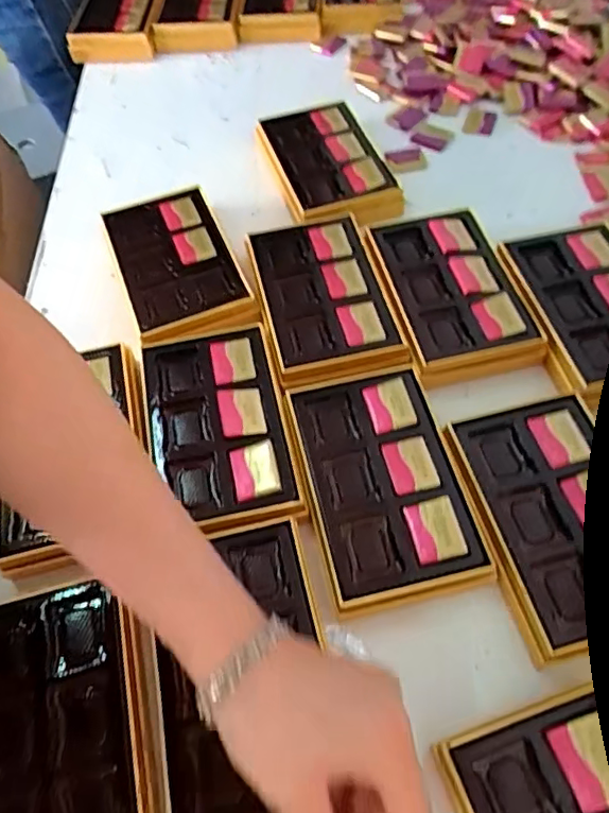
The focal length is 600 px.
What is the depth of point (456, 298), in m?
0.494
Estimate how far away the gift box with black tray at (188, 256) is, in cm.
54.6
